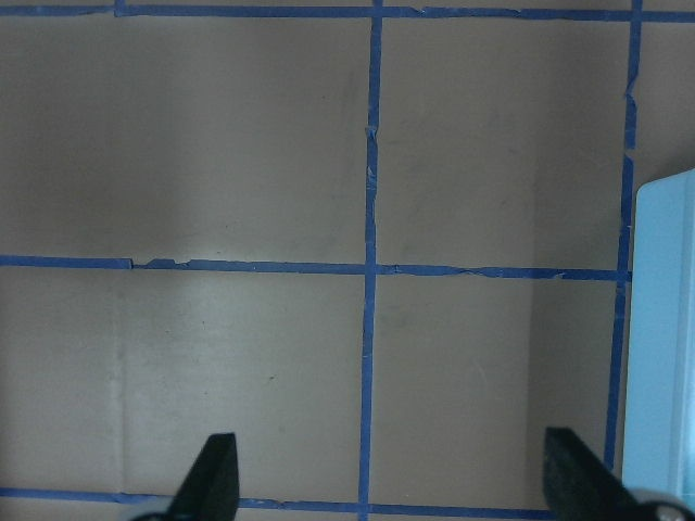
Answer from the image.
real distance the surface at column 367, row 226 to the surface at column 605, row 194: 224mm
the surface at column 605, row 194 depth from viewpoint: 472mm
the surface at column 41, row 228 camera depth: 494mm
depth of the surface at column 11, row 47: 480mm
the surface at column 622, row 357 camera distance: 483mm
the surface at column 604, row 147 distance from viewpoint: 468mm
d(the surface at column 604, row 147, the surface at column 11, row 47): 569mm
